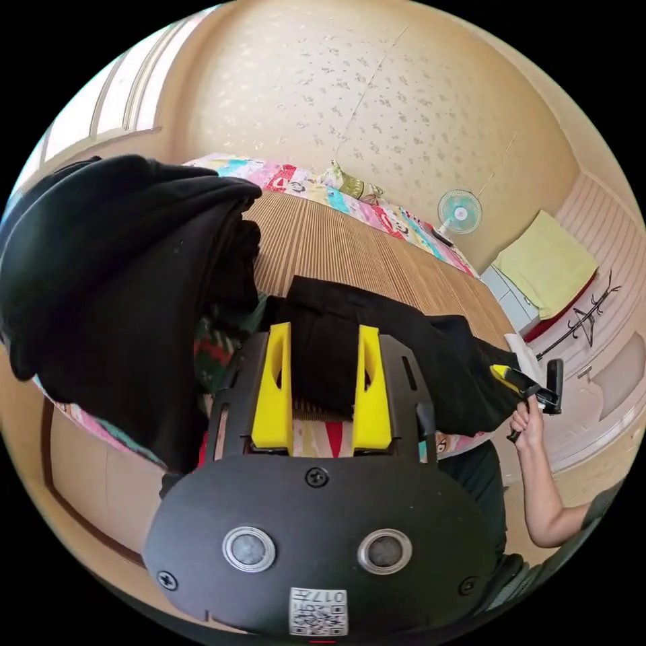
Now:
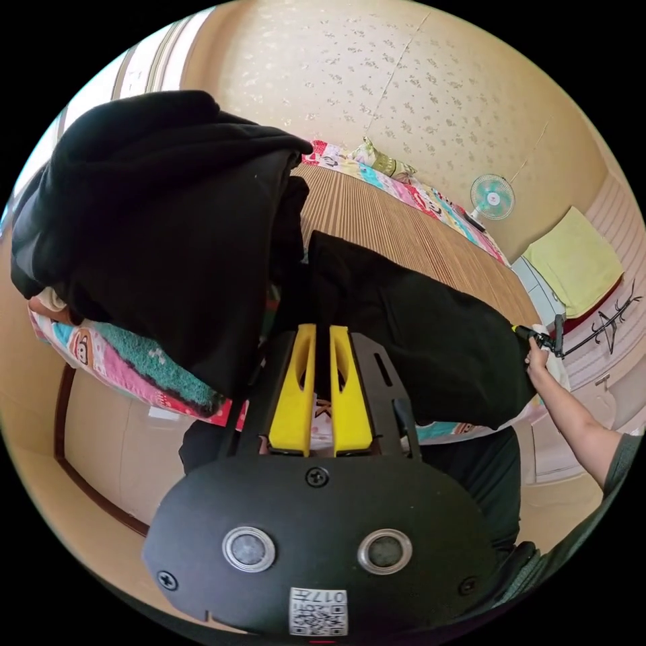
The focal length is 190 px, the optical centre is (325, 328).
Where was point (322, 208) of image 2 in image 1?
[285, 239]
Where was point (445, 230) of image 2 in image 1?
[411, 250]
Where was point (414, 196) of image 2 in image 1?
[381, 218]
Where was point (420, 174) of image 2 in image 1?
[388, 194]
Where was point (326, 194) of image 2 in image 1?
[290, 223]
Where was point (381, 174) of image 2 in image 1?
[349, 197]
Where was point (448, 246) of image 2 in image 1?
[413, 267]
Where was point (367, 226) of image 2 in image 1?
[331, 253]
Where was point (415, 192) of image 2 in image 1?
[382, 214]
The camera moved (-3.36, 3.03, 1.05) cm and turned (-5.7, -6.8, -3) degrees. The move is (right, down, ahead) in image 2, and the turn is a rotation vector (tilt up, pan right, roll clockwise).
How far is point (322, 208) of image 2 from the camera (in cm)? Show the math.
In image 1: (285, 239)
Lens distortion: too large to triangulate
Depth by eye ≈ 46.8 cm
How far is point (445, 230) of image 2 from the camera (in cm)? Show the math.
In image 1: (411, 250)
Lens distortion: too large to triangulate
Depth by eye ≈ 74.8 cm
